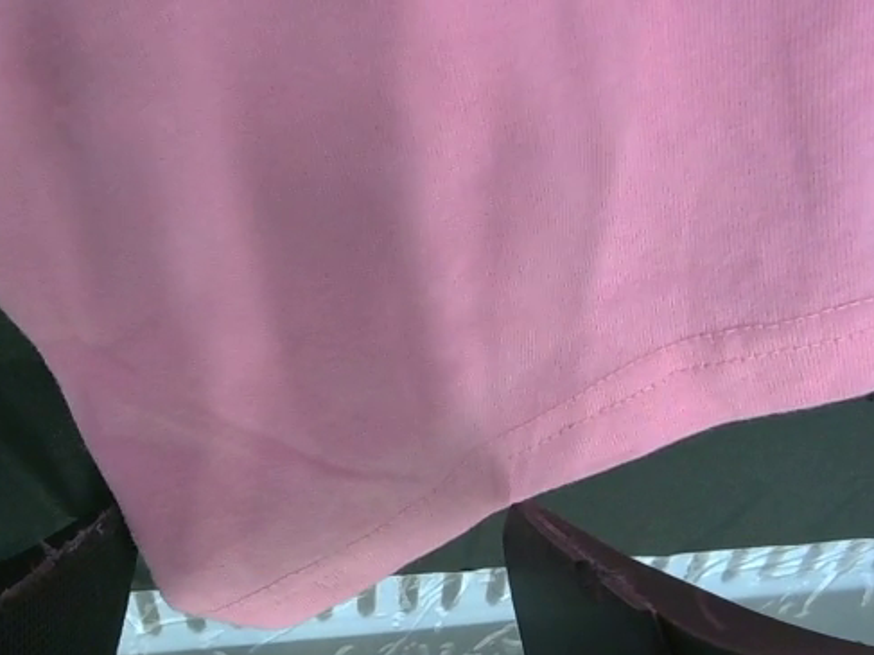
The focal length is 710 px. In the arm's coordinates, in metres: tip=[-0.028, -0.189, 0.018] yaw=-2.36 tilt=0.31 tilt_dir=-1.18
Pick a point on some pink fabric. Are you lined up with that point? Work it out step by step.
Pink fabric: pixel (365, 273)
Going straight down, the gripper lands at: (323, 512)
Gap right in the picture ≈ 0.008 m
Gap up in the picture ≈ 0.052 m
Picture right, in the arm's axes = (cos(yaw), sin(yaw)) = (cos(-2.36), sin(-2.36)) = (-0.710, -0.704)
Picture up, in the arm's axes = (-sin(yaw), cos(yaw)) = (0.704, -0.710)
Move = gap right · picture right + gap up · picture up = 0.008 · (-0.710, -0.704) + 0.052 · (0.704, -0.710) = (0.031, -0.043) m
Goal = tip + move = (-0.028, -0.189) + (0.031, -0.043) = (0.003, -0.232) m
Length of the move = √(0.031² + (-0.043)²) = 0.053 m
Lined up (within 0.02 m)? 0.053 ≥ 0.02, so no
